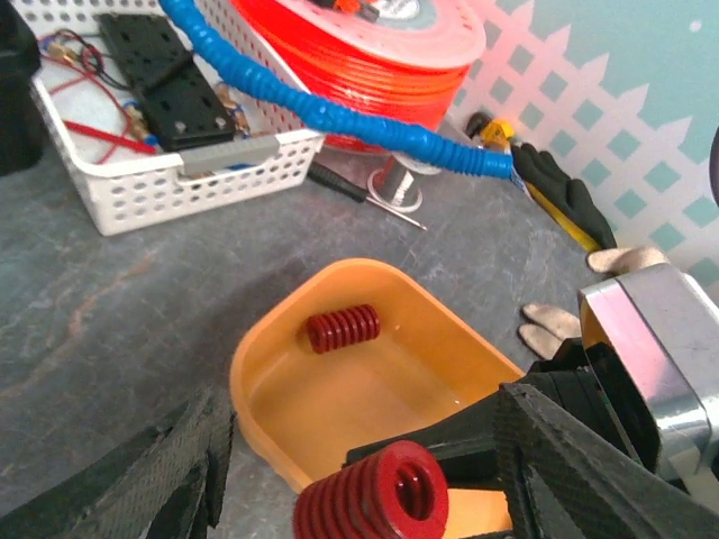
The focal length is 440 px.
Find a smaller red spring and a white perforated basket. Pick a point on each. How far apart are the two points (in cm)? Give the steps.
Smaller red spring: pixel (333, 330), depth ≈ 33.6 cm
White perforated basket: pixel (133, 193), depth ≈ 32.2 cm
Offset across the image ≈ 17.9 cm
Depth offset = 33.6 − 32.2 = 1.4 cm
Distance = √(offset across the image² + depth offset²) = √(17.9² + 1.4²) = 18.0 cm
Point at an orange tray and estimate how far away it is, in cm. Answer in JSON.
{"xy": [308, 407], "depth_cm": 32.2}
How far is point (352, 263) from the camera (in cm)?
33.0
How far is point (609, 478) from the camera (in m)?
0.059
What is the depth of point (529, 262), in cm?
50.6
